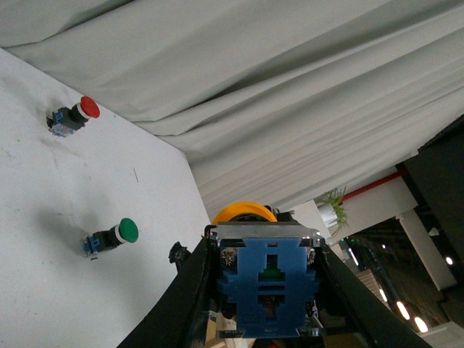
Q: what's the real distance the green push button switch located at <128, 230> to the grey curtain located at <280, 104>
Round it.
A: 59 cm
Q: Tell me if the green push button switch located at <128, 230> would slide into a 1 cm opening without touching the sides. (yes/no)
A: no
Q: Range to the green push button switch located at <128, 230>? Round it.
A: 42 cm
